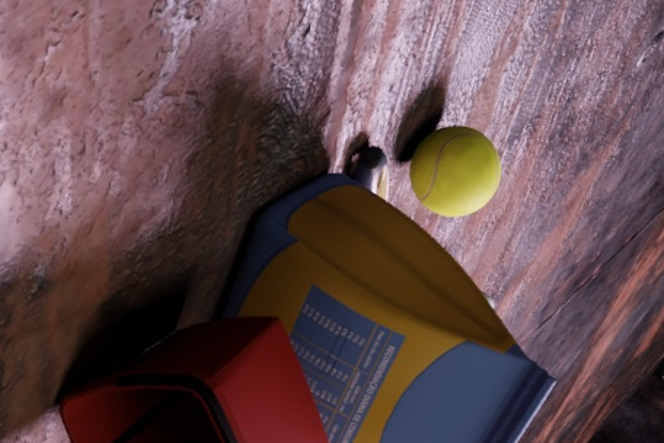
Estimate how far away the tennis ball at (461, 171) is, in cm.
97.1
